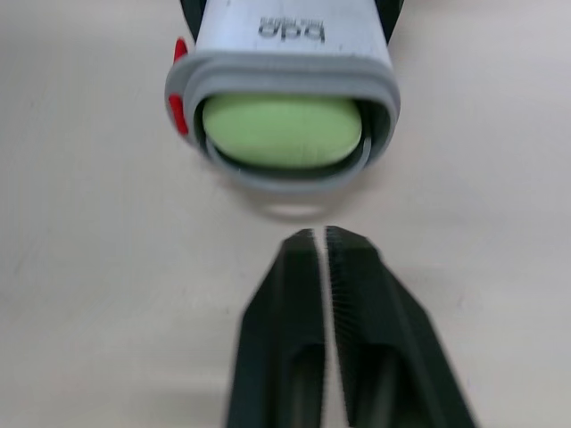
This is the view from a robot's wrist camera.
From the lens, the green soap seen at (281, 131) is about 10.2 cm away.
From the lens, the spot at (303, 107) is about 10.0 cm away.
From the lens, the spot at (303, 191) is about 11.4 cm away.
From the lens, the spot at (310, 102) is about 10.0 cm away.
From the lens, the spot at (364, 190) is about 13.7 cm away.
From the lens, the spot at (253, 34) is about 10.0 cm away.
